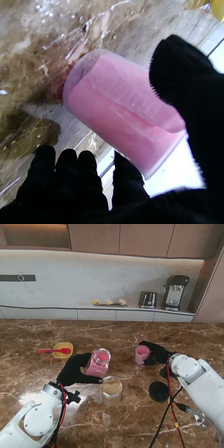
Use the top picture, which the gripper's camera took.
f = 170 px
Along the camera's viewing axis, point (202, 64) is seventy millimetres out.
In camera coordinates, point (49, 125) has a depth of one hundred thirty-five millimetres.
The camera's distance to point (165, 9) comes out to one hundred ninety-eight millimetres.
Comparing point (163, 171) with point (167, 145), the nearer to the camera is point (167, 145).
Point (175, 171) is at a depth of five hundred eight millimetres.
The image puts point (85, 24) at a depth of one hundred five millimetres.
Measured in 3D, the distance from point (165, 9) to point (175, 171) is four hundred thirty-seven millimetres.
